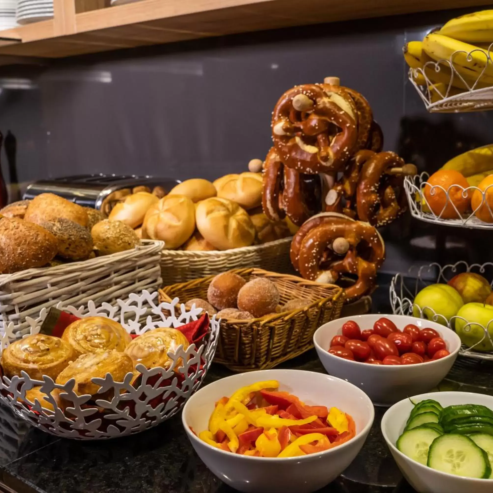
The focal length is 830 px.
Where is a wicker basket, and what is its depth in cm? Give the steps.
Location: (269, 328)
Edge pixels: (161, 300), (338, 316)
Size in pixels = √((338 − 161)² + (316 − 300)²) = 178 px
True size ≈ 22.9 cm
Distance = focal length × true size / size in pixels = 830 × 22.9 / 178 = 106.8 cm
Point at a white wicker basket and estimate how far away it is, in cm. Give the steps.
Location: (127, 397)
Edge pixels: (5, 401), (215, 346)
Size in pixels = √((215 − 5)² + (401 − 346)²) = 217 px
True size ≈ 23.4 cm
Distance = focal length × true size / size in pixels = 830 × 23.4 / 217 = 89.5 cm
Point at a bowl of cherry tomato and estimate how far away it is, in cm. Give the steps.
Location: (387, 353)
Edge pixels: (316, 349), (453, 359)
Size in pixels = √((453 − 316)² + (359 − 349)²) = 137 px
True size ≈ 16.4 cm
Distance = focal length × true size / size in pixels = 830 × 16.4 / 137 = 99.4 cm
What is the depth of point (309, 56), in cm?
147.1
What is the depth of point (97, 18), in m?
1.423
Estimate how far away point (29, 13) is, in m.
1.539
